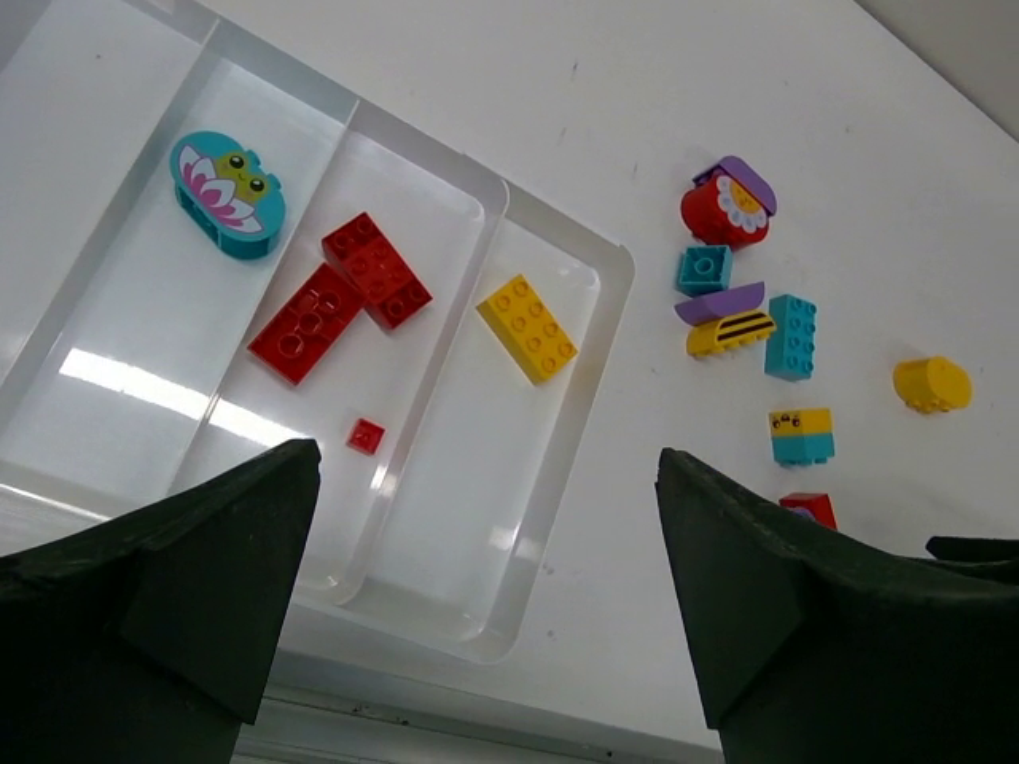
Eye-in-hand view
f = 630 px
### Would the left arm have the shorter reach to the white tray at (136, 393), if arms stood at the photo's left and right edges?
yes

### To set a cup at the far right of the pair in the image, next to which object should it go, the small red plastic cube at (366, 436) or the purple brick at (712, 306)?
the purple brick

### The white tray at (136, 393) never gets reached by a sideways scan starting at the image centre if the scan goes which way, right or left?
right

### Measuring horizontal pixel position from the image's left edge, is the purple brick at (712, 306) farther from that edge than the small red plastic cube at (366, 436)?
yes

